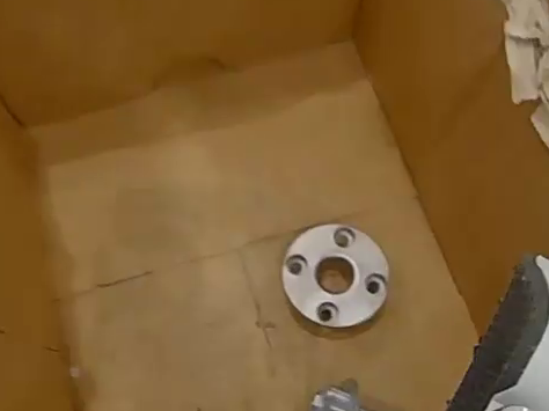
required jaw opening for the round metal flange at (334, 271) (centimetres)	5.7
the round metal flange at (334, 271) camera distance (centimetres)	30.5
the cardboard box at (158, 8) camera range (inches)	11.2
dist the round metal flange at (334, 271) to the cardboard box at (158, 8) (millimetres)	166
